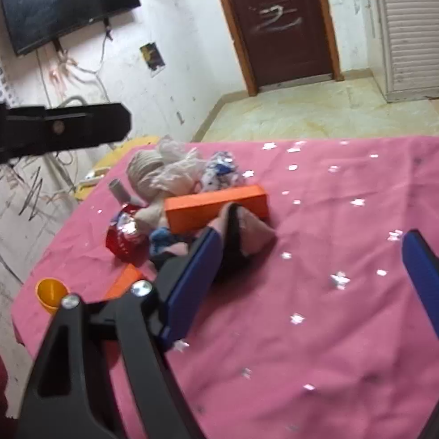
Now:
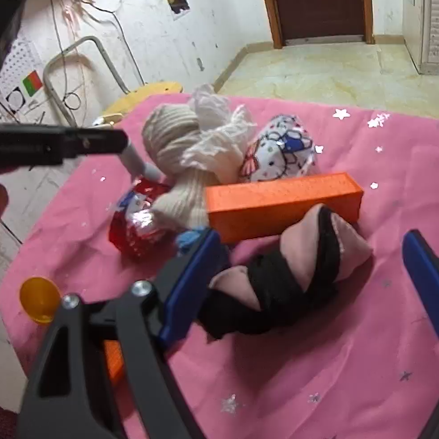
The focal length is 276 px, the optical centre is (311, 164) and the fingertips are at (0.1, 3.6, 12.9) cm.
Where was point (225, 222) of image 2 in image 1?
[176, 218]
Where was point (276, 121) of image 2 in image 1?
[215, 156]
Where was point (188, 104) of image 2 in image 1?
[156, 149]
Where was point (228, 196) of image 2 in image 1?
[177, 202]
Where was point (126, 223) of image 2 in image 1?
[118, 231]
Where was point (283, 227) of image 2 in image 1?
[210, 219]
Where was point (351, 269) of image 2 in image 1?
[258, 245]
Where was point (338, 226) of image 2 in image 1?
[243, 214]
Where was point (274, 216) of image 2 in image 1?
[206, 213]
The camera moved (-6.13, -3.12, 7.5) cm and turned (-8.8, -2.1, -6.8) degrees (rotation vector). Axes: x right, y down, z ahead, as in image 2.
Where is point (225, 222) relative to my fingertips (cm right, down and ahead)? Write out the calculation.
In image 1: (176, 218)
Lens distortion: significant, but it mostly cancels in the depth
Without the rotation = (176, 218) rotated by (8.8, 2.1, 6.8) degrees = (187, 159)
Parallax in y = 159 - 222 = -63 px
Pixels from centre = 159 - 164 = -5 px
Depth = (focal length * move down - pixels from centre * move ahead) / parallax = (276 * (-3.12) - (-5) * 7.5) / (-63) = (-861.12 - (-37.5)) / (-63) = -823.62 / (-63) = 13.1 cm
Right of the camera: about -4.3 cm
Down from the camera: about 2.9 cm
Offset = (right, down, depth) - fingertips = (-4.3, 2.9, 13.1) - (0.1, 3.6, 12.9) = (-4.4, -0.7, 0.2) cm
Would the fingertips close on that exact spot? maybe
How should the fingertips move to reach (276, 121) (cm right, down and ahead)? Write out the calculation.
In image 1: (215, 156)
Lens distortion: too large to triangulate
Estimated depth: about 20.1 cm
Right of the camera = (x - centre x) * depth / focal length = (276 - 311) * 20.1 / 276 = -2.5 cm
Down from the camera = (y - centre y) * depth / focal length = (121 - 164) * 20.1 / 276 = -3.1 cm
Offset = (right, down, depth) - fingertips = (-2.5, -3.1, 20.1) - (0.1, 3.6, 12.9) = (-2.6, -6.7, 7.2) cm
Would the fingertips close on that exact spot? no
